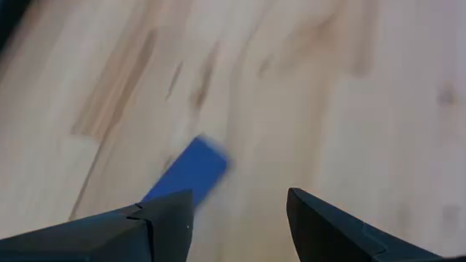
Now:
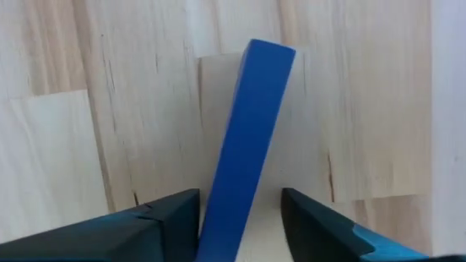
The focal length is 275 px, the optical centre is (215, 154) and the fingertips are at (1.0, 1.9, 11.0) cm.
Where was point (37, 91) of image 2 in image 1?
[74, 131]
